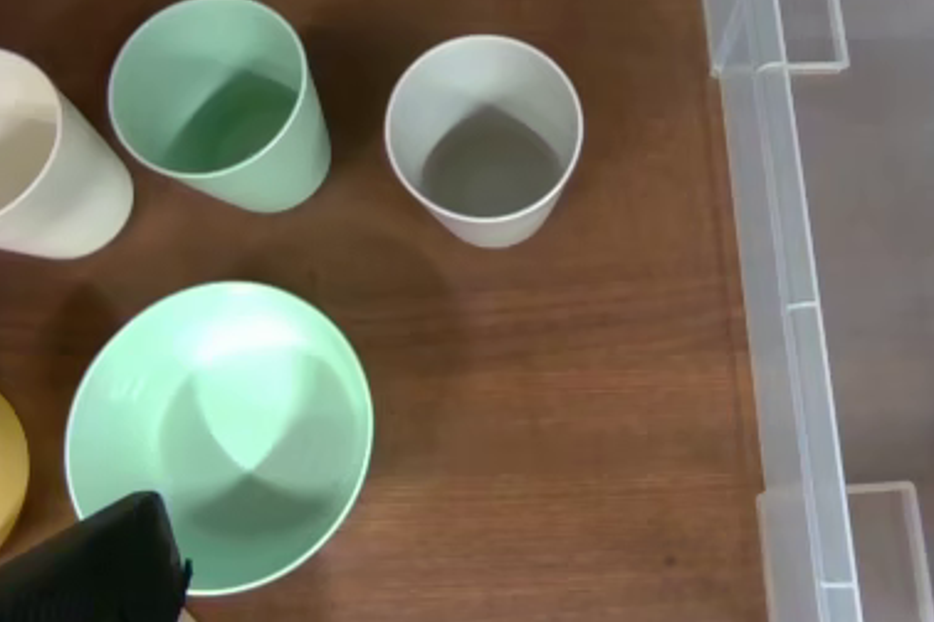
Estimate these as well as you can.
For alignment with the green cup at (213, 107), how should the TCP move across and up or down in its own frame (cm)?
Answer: 16.7 left, 3.3 down
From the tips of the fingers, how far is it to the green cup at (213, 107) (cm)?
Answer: 34.0
